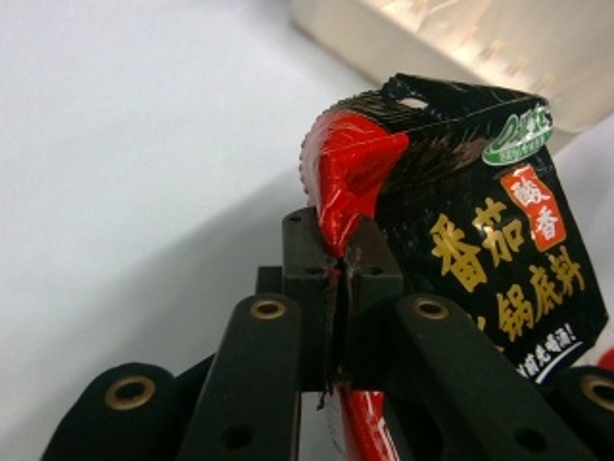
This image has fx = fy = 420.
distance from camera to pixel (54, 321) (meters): 0.16
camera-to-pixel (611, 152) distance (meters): 0.34
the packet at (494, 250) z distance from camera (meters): 0.14
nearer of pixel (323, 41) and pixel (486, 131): pixel (486, 131)
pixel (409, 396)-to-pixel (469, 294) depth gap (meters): 0.05
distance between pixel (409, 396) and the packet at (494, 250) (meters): 0.08
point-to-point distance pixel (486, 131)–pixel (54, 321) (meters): 0.17
